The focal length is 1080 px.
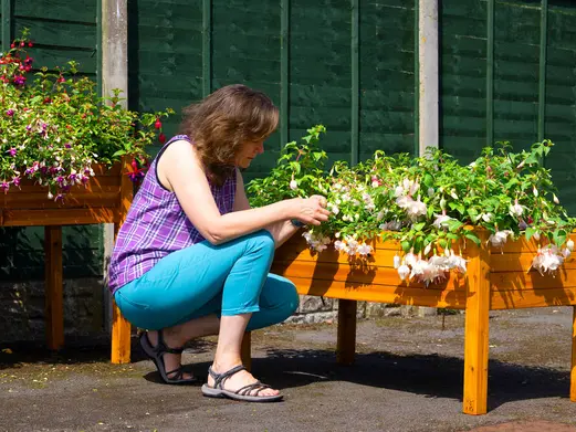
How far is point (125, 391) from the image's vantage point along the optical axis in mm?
4778

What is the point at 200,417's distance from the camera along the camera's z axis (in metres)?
4.17

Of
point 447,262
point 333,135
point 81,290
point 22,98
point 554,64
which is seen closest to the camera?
point 447,262

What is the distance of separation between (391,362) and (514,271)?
161 centimetres

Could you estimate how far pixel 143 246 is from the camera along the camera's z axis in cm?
465

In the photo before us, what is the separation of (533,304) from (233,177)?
1410 mm

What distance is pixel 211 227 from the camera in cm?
442

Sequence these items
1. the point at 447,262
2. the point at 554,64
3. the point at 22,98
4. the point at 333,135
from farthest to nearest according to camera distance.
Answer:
1. the point at 554,64
2. the point at 333,135
3. the point at 22,98
4. the point at 447,262

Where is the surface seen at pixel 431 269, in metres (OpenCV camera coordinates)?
(0.56, 0.21, 4.19)

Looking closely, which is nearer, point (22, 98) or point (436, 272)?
point (436, 272)

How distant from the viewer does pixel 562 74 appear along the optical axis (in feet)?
31.0

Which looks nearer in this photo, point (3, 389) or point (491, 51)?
point (3, 389)

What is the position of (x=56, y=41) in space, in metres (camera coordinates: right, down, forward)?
(-1.41, -1.06, 6.61)

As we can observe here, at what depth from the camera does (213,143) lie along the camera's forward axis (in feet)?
14.7

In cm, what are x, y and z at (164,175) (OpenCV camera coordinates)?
(-53, -17, 463)

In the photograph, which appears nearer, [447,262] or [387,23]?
[447,262]

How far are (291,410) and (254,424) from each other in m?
0.33

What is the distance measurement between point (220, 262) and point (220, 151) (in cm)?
46

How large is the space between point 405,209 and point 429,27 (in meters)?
4.26

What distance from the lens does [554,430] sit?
4032 mm

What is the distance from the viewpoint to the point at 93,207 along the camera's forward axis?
5465 mm

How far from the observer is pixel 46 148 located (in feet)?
16.7

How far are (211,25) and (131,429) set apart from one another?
388cm
